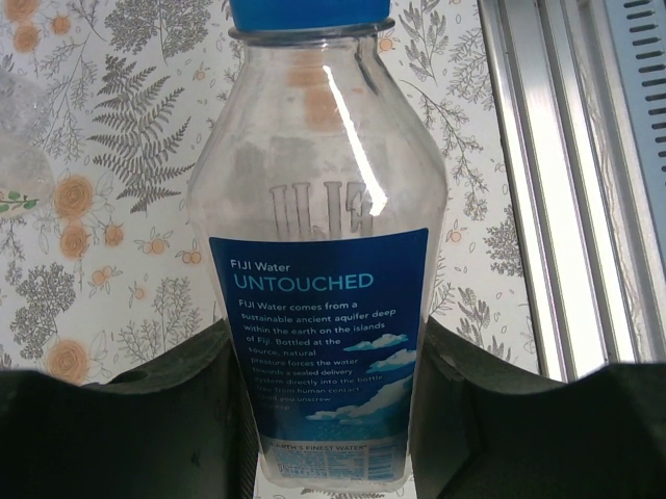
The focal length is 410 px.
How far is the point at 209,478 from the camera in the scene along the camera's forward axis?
0.248 ft

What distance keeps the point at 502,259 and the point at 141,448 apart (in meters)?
0.293

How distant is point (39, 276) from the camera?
0.362 meters

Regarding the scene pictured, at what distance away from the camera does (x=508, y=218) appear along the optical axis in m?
0.305

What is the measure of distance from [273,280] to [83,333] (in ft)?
1.128

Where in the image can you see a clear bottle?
(312, 156)

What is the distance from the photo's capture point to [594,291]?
290 millimetres

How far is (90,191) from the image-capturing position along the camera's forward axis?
1.195 feet

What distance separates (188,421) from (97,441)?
0.063ft

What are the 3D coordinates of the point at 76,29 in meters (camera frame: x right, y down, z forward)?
(-0.244, -0.213, 0.389)

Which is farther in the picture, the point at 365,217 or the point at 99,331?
the point at 99,331

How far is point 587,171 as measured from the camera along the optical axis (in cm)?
30.1

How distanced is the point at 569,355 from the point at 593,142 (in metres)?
0.158

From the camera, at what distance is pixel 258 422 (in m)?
0.105

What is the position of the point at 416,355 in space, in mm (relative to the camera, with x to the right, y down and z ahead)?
(20, 24, 94)

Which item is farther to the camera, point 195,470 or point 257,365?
point 257,365

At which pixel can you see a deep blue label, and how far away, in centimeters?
(323, 312), 8.0 centimeters

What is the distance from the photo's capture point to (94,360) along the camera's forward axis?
0.343 m

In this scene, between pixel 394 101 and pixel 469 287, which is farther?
pixel 469 287
